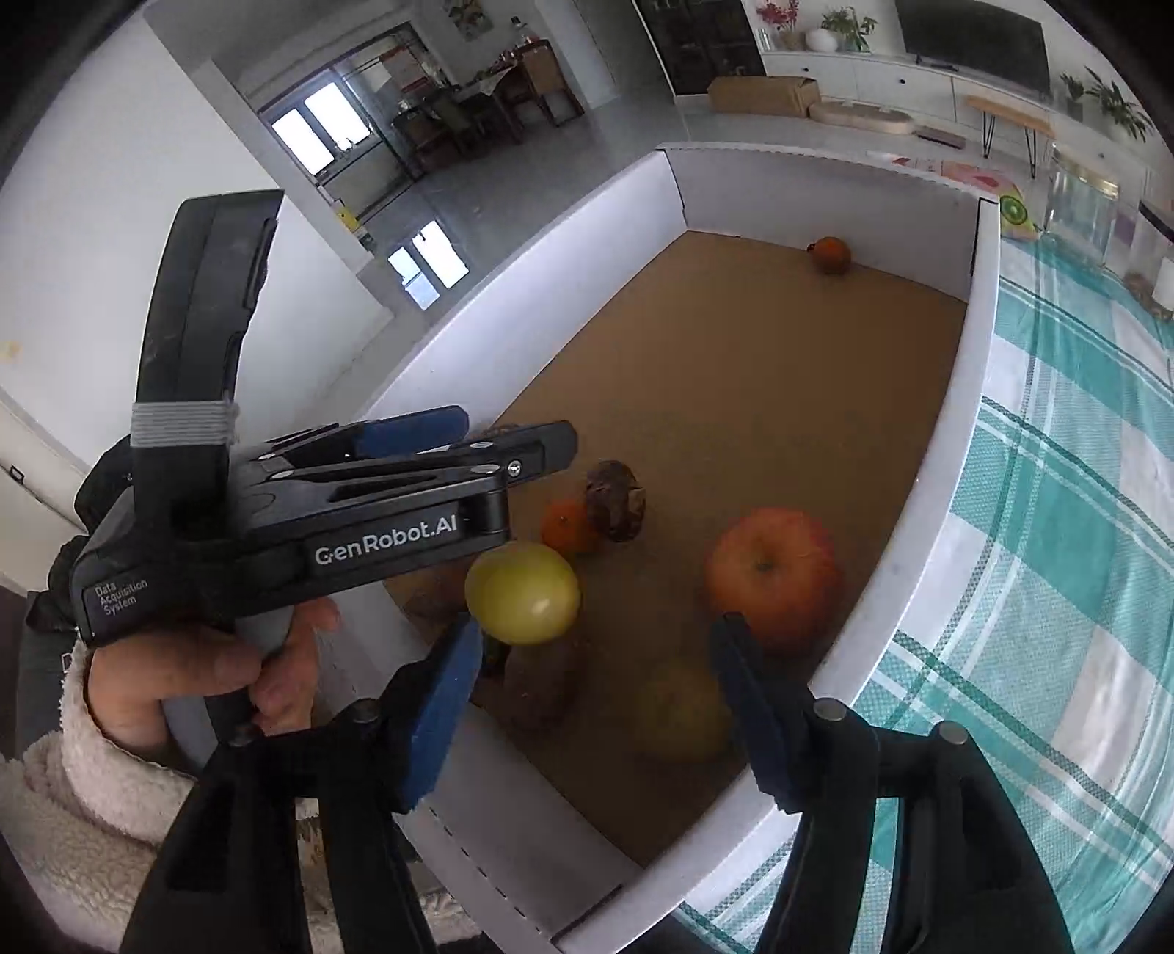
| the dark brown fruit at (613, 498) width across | 3.0 centimetres |
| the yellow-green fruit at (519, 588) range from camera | 20.9 centimetres |
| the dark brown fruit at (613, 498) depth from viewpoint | 22.4 centimetres |
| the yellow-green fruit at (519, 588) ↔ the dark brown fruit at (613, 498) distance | 6.3 centimetres |
